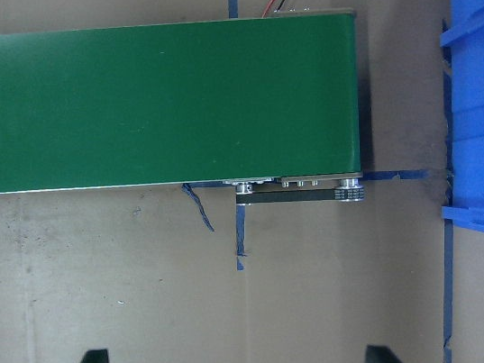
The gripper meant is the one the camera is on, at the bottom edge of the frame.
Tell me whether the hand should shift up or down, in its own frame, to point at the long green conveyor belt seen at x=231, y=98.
up

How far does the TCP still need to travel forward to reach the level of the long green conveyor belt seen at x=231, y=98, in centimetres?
25.6 centimetres

